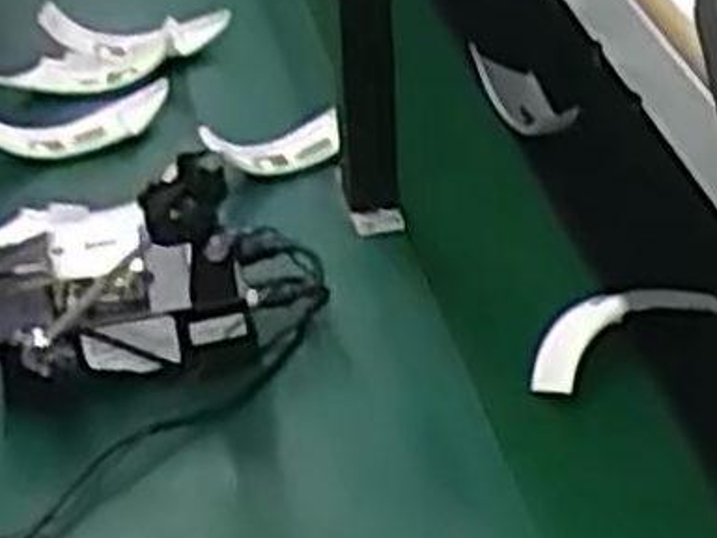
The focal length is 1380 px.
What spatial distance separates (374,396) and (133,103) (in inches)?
17.25

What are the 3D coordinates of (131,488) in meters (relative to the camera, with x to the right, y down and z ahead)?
(-0.157, 0.153, 0.979)

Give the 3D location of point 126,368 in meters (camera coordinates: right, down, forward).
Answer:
(-0.168, 0.073, 1.028)

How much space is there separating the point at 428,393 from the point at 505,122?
339 mm

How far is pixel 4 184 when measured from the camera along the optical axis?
124.1cm

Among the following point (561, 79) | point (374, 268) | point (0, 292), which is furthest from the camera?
point (561, 79)

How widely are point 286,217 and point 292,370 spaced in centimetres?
17.8

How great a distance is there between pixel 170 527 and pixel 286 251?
0.798ft

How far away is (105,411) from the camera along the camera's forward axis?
3.285ft

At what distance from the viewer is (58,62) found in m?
1.398

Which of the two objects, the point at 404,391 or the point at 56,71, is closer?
the point at 404,391

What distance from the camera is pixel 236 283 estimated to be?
1040mm

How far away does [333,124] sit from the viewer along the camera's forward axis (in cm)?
124.9

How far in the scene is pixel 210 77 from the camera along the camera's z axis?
1378 mm

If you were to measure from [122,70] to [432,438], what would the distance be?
1.845 ft

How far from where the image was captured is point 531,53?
1.320 meters

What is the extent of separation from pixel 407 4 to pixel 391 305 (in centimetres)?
42.0

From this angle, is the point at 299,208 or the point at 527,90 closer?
the point at 299,208

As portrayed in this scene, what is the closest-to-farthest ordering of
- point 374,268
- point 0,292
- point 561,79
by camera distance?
1. point 0,292
2. point 374,268
3. point 561,79

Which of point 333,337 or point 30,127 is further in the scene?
point 30,127

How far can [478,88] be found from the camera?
53.99 inches

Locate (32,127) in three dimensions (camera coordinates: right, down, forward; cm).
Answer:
(-29.3, -12.7, 129.3)

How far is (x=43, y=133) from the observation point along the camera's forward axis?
1292mm
